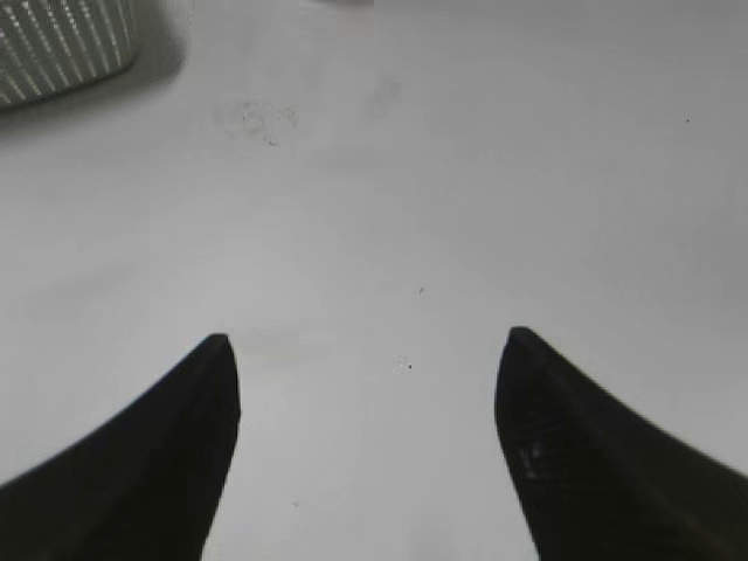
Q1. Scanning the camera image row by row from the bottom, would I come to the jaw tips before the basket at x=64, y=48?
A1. Yes.

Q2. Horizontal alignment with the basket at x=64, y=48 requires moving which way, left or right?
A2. Left.

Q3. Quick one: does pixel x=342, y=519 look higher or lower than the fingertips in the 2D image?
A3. Lower.

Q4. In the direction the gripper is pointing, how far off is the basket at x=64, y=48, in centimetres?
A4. 33.3 cm.

